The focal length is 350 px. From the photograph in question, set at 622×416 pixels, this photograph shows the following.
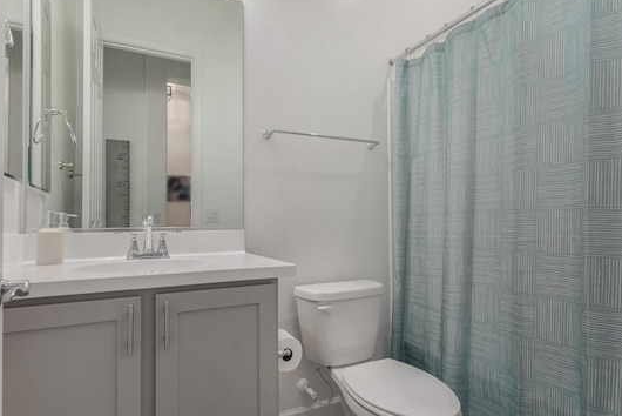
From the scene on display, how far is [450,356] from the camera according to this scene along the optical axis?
1.50 meters

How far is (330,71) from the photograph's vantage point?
180 cm

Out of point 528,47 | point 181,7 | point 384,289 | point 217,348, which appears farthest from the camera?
point 384,289

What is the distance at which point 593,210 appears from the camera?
3.55ft

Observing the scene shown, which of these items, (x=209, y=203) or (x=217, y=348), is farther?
(x=209, y=203)

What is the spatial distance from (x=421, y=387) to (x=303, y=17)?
67.6 inches

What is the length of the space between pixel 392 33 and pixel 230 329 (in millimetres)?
1771

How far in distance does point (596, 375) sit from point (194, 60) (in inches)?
72.1

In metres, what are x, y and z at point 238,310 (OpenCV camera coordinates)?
(-0.23, 0.32, 1.07)

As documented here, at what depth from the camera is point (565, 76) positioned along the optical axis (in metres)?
1.18

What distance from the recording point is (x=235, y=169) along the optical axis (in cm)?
157

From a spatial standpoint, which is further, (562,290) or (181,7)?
(181,7)

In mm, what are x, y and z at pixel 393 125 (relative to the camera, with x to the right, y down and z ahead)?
(440, -441, 1890)

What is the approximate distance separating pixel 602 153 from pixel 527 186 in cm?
23

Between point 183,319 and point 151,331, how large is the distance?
3.5 inches

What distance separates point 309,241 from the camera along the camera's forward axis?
5.63 ft

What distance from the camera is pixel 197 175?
1.51m

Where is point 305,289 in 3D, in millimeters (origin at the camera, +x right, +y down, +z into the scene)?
(-26, 368, 1563)

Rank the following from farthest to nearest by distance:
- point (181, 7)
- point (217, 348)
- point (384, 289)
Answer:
point (384, 289)
point (181, 7)
point (217, 348)

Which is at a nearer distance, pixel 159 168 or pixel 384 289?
pixel 159 168

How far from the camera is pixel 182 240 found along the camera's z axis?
146 cm

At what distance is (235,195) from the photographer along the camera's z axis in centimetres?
156

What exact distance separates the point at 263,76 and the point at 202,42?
0.30 m
